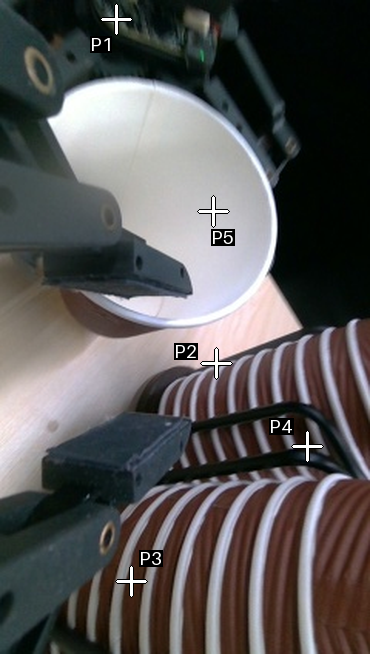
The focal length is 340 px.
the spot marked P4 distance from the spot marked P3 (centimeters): 9.5
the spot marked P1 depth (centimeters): 11.9
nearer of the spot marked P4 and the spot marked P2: spot marked P4
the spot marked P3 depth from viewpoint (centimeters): 12.0
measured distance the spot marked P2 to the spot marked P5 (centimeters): 12.6
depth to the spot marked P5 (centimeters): 15.9
